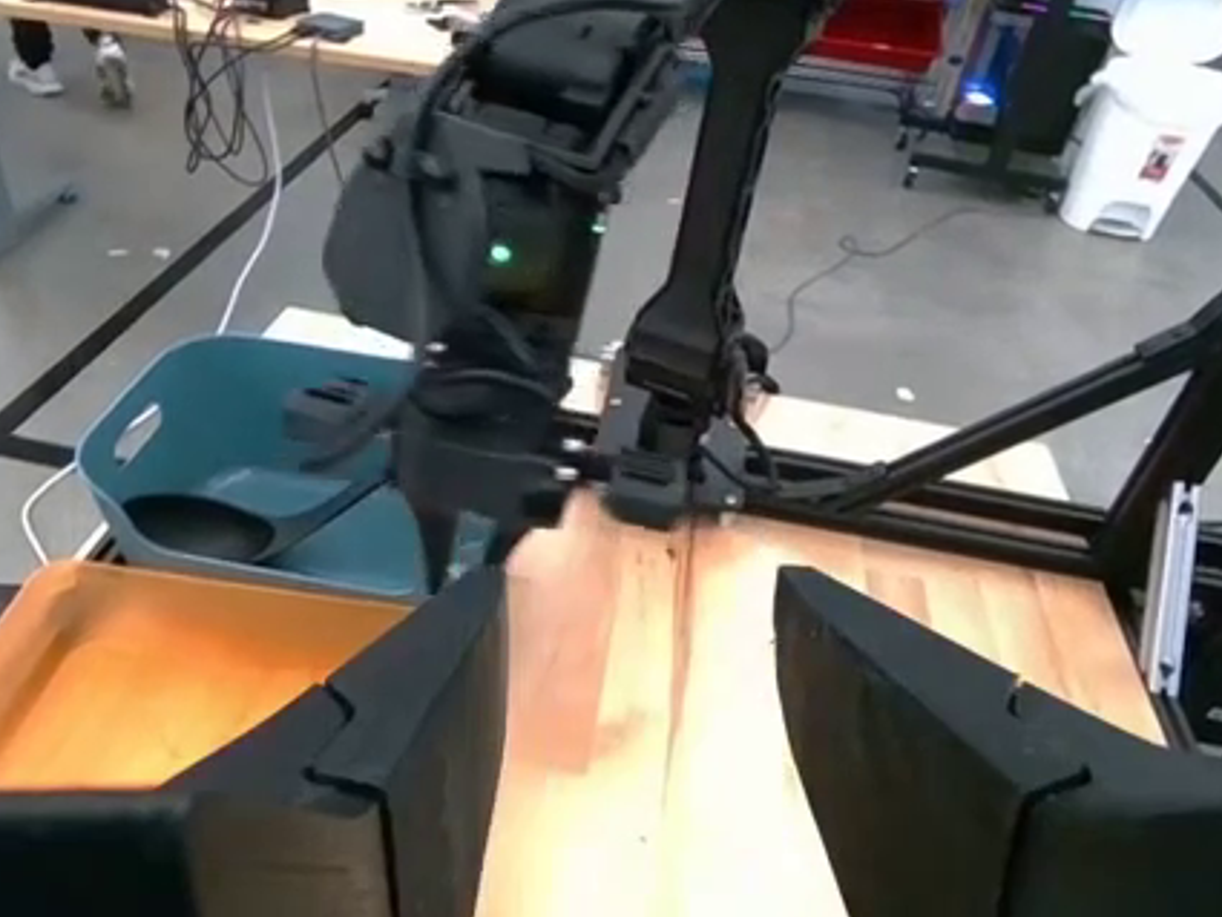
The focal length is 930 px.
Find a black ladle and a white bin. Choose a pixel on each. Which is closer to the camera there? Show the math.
Black ladle: at (185, 521), depth: about 62.8 cm
White bin: at (1163, 104), depth: about 327.2 cm
Compare the depths: 62.8 < 327.2
Answer: black ladle
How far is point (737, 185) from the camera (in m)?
0.598
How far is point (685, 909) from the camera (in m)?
0.499
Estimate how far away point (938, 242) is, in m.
3.405
